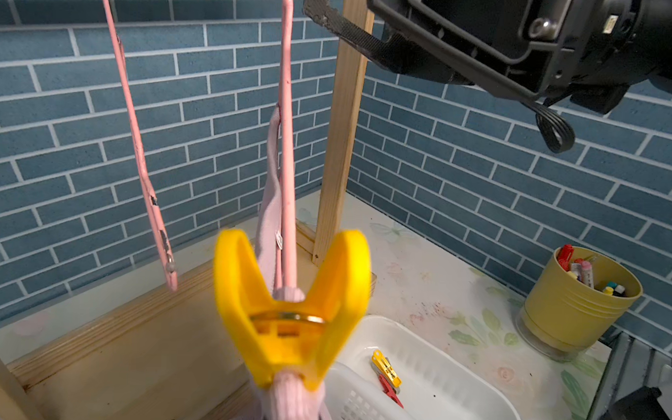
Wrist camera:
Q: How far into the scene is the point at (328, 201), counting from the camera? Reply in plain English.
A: Maybe 623 millimeters.
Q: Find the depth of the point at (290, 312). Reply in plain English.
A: Estimated at 78 millimeters.
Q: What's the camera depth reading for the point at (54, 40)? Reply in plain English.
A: 414 millimeters.
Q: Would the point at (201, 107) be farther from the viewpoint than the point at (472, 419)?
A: yep
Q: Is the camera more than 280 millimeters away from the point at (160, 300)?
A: yep
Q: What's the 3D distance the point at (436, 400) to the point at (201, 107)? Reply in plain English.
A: My estimate is 637 millimeters.
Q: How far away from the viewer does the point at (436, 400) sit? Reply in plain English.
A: 526 millimeters.
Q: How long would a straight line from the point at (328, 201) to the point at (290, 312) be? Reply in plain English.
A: They're about 546 millimeters apart.
